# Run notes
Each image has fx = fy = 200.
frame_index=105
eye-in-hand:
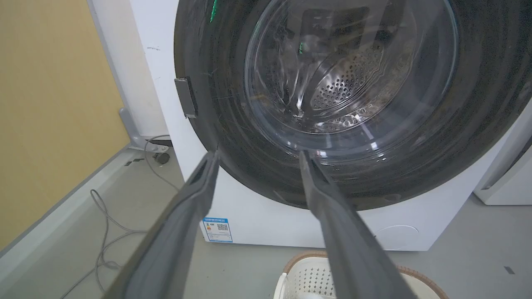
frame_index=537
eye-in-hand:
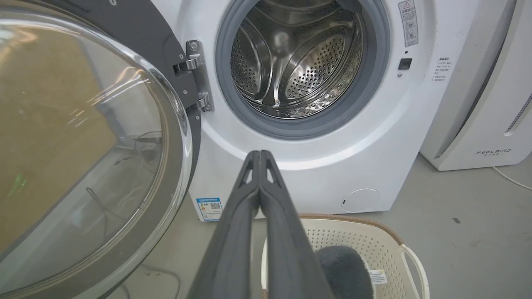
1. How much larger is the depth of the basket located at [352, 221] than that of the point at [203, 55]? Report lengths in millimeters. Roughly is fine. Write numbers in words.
One hundred four millimetres.
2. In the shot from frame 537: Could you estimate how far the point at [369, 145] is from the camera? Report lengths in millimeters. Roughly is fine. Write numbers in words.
Four hundred eighty-one millimetres.
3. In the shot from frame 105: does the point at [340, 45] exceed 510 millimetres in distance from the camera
No.
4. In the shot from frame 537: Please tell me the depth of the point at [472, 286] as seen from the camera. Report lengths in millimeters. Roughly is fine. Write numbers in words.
Four hundred fifty-nine millimetres.
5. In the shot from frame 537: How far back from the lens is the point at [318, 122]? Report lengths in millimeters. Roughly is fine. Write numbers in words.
Four hundred eighty-one millimetres.
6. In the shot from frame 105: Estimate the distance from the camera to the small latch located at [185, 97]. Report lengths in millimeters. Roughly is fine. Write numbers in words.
Two hundred ninety-eight millimetres.
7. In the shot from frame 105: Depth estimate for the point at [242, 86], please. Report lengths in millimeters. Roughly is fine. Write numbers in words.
Three hundred thirty-four millimetres.
